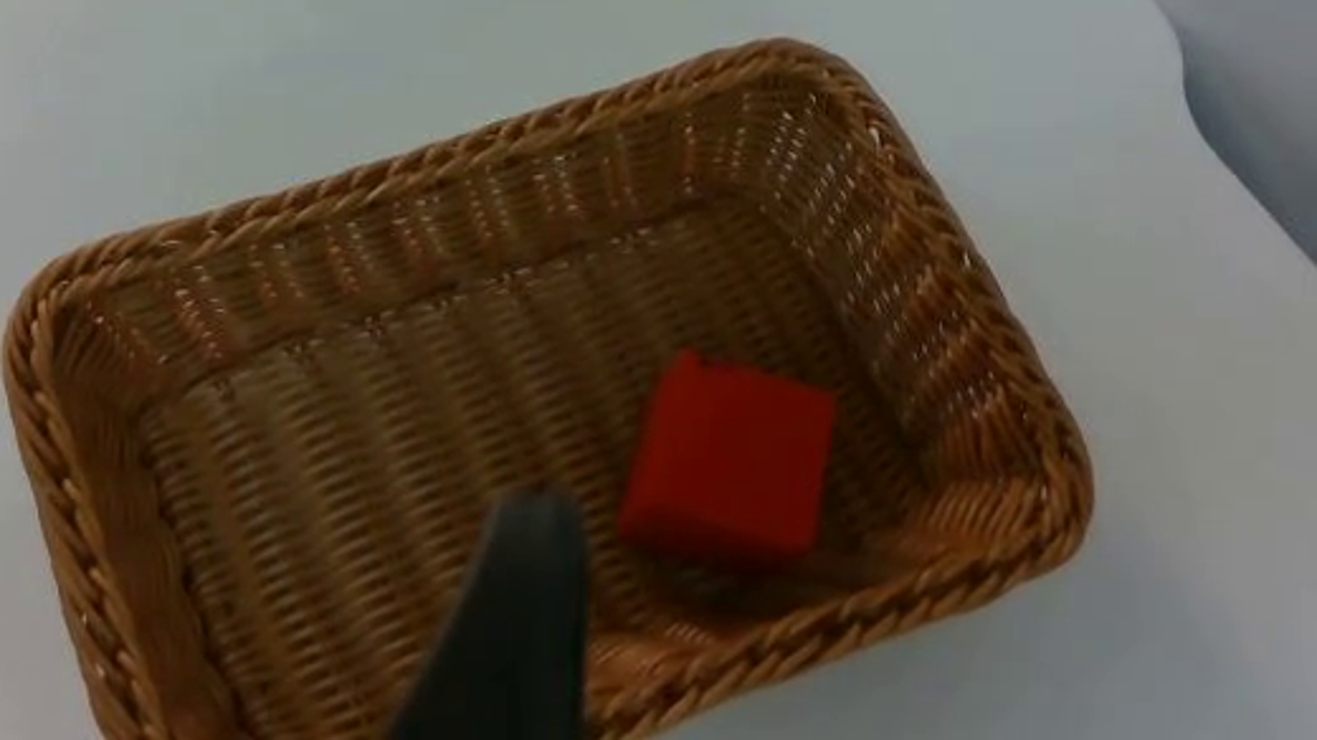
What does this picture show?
A brown woven basket with a red block inside it sits on a white surface, with a dark gripper finger reaching in from the bottom edge.
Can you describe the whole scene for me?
A rectangular brown wicker basket with a braided rim rests at an angle on a plain white surface. Inside it, toward the right, lies a single red block, and the rest of the basket is empty. A blurry dark gripper finger pokes into view at the bottom.
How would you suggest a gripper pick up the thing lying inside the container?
Grasp it by two opposite sides from above.
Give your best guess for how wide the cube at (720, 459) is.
2.1 in
